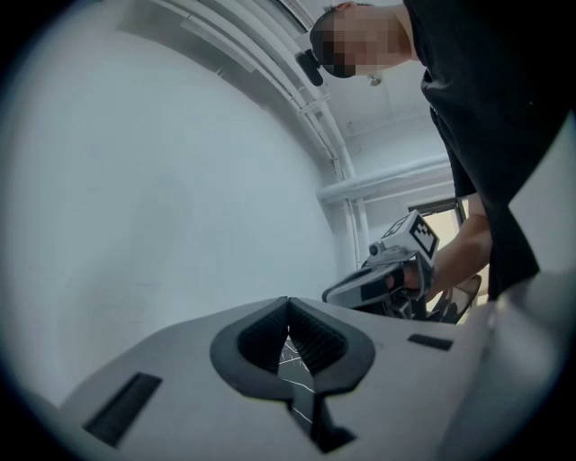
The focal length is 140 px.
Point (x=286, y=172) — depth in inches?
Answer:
51.6
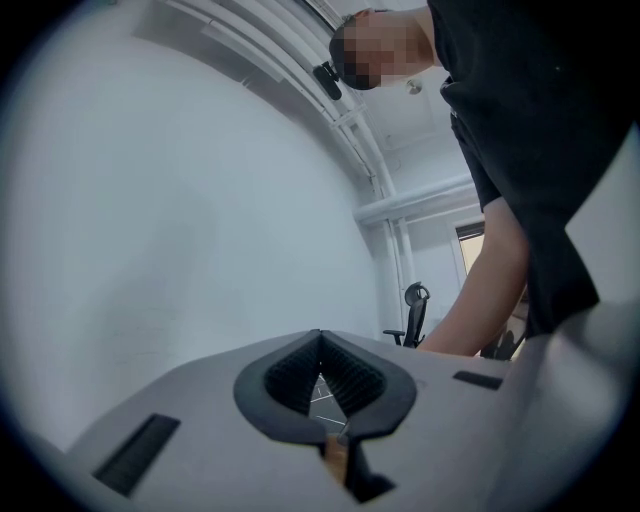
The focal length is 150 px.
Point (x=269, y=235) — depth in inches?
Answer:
31.4
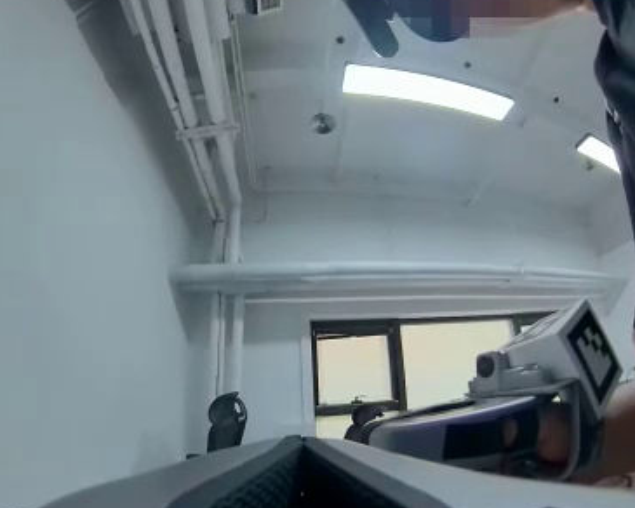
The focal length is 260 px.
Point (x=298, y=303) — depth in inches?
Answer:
101.6
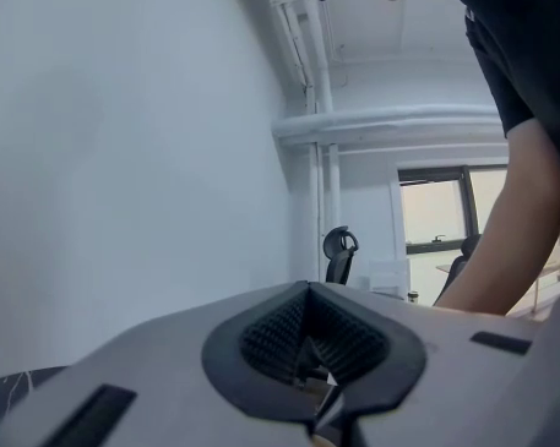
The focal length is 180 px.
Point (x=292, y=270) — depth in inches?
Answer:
75.0
